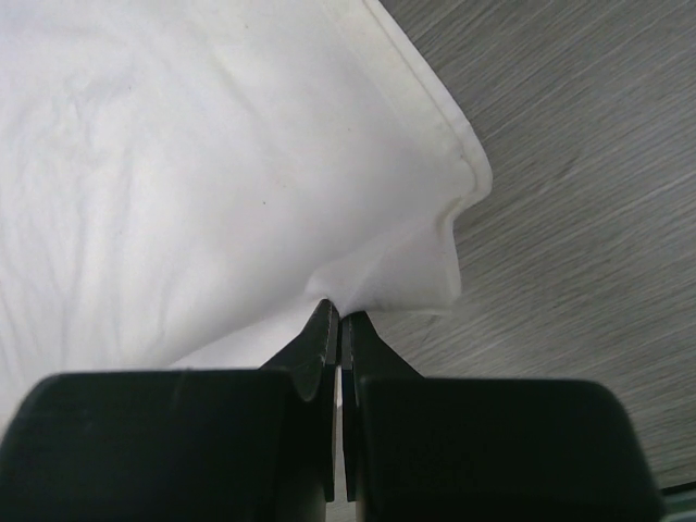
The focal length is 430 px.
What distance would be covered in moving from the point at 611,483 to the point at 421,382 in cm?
1.5

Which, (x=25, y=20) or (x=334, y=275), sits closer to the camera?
(x=334, y=275)

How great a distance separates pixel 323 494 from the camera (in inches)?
2.92

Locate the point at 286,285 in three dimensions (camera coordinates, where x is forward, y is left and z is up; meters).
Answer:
(0.293, 0.043, -0.017)

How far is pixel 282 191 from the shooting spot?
0.275m

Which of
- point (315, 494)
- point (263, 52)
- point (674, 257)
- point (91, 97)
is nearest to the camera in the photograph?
point (315, 494)

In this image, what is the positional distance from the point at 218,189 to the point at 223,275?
6.1cm

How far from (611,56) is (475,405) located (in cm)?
22.8

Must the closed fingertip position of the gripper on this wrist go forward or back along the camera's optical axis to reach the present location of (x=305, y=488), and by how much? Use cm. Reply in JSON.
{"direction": "back", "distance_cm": 8.5}

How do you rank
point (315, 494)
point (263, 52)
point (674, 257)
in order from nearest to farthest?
point (315, 494)
point (674, 257)
point (263, 52)

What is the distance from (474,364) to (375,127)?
6.06 inches

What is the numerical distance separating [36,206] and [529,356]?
39.8 cm

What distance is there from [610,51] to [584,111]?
0.028 meters

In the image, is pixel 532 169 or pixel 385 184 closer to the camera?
pixel 532 169

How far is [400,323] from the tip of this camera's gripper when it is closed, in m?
0.127

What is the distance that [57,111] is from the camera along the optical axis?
0.322 meters

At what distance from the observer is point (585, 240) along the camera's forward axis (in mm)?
222

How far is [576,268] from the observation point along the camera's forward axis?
22.7 centimetres

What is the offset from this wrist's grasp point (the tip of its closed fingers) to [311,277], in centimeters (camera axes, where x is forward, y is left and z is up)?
(13.8, 2.3, 0.6)

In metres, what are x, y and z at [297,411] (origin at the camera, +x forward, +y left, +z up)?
(0.045, 0.006, -0.016)

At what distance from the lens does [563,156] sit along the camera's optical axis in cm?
21.6

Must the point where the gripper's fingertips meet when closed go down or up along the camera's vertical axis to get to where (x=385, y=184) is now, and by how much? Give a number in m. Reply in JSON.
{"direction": "up", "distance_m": 0.063}

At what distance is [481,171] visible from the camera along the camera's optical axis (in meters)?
0.231

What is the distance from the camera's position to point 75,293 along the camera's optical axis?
36.6 centimetres

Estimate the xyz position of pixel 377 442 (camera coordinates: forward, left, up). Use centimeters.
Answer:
(3.4, -0.2, -1.5)

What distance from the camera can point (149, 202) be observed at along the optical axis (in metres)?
0.314
